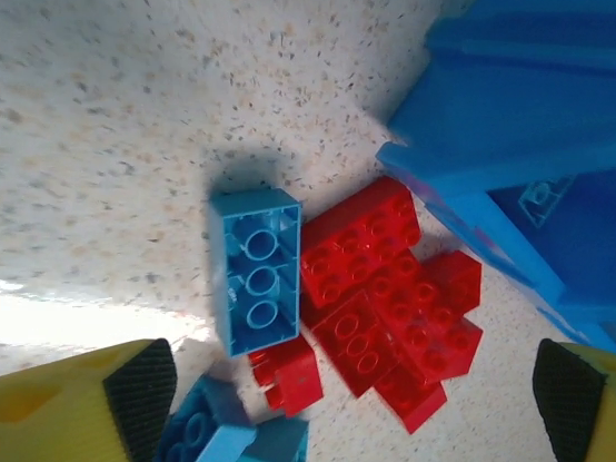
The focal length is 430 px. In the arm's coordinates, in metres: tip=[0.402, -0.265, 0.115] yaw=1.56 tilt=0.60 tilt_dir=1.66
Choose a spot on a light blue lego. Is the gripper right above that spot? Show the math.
Light blue lego: at (255, 225)
Where the gripper would land: (225, 220)
Error right in the image ≈ 0.010 m
Error up in the image ≈ -0.004 m
Image right, in the arm's axes = (cos(yaw), sin(yaw)) = (cos(1.56), sin(1.56)) = (0.011, 1.000)
Image up, in the arm's axes = (-sin(yaw), cos(yaw)) = (-1.000, 0.011)
Move = error right × image right + error up × image up = 0.010 × (0.011, 1.000) + (-0.004) × (-1.000, 0.011) = (0.004, 0.010) m
Target = tip + move = (0.402, -0.265) + (0.004, 0.010) = (0.406, -0.255) m
Length of the move = √(0.004² + 0.010²) = 0.011 m
Lined up (within 0.02 m)? 0.011 < 0.02, so yes
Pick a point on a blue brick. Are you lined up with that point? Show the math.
Blue brick: at (206, 436)
Where the gripper would land: (225, 220)
Error right in the image ≈ -0.022 m
Error up in the image ≈ -0.091 m
Image right, in the arm's axes = (cos(yaw), sin(yaw)) = (cos(1.56), sin(1.56)) = (0.011, 1.000)
Image up, in the arm's axes = (-sin(yaw), cos(yaw)) = (-1.000, 0.011)
Move = error right × image right + error up × image up = -0.022 × (0.011, 1.000) + (-0.091) × (-1.000, 0.011) = (0.091, -0.023) m
Target = tip + move = (0.402, -0.265) + (0.091, -0.023) = (0.493, -0.288) m
Length of the move = √(0.091² + (-0.023)²) = 0.094 m
Lined up (within 0.02 m)? 0.094 ≥ 0.02, so no
